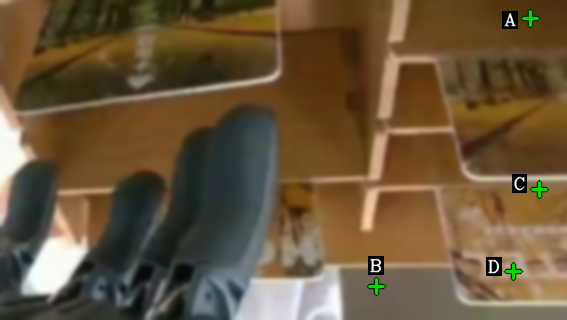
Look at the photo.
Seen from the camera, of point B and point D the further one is point B.
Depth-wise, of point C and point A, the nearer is point A.
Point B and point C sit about 6.5 in from each other.
